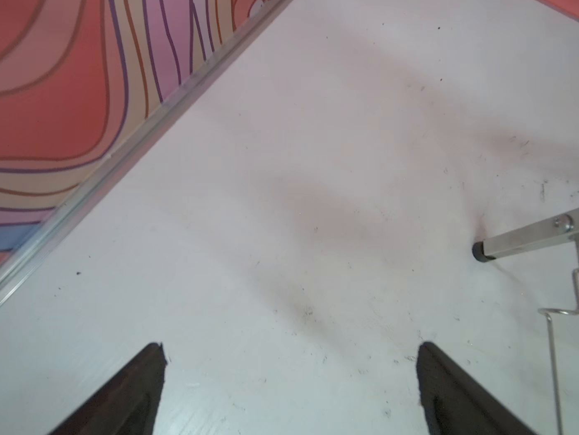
Operator: What's the difference between how far the spot at pixel 156,108 is and how far the spot at pixel 3,152 is from the camera? (Unit: metres) Number only.
Robot: 0.098
Operator: What's the distance between the spot at pixel 311,123 and the white tabletop at 320,173? (Unit: metres) Number only.
Robot: 0.050
Operator: Please identify which of the spot at pixel 311,123 and the spot at pixel 137,336 is nearest the camera.
Robot: spot at pixel 137,336
Operator: How far into the scene is the white tabletop at 320,173, counting from the camera? (Unit: metres) Number only.
Robot: 0.250
Operator: Tell me the distance between the camera and the spot at pixel 12,151. (Unit: metres) Number only.
Robot: 0.224
